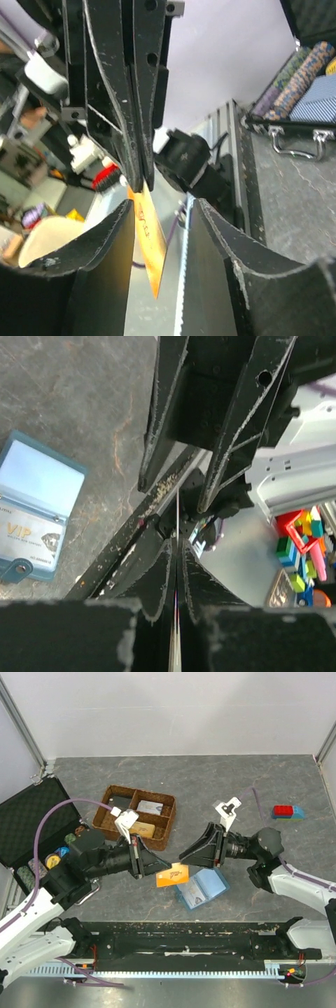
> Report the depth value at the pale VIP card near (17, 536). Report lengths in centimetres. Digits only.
34.7
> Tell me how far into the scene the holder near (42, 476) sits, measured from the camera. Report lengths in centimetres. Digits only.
37.3
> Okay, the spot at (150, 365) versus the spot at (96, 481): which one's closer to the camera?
spot at (96, 481)
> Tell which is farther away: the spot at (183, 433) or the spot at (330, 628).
spot at (183, 433)
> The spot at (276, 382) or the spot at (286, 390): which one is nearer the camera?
spot at (276, 382)
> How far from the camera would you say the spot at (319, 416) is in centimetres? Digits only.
31.2
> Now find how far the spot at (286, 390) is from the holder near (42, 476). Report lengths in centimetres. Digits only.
28.8
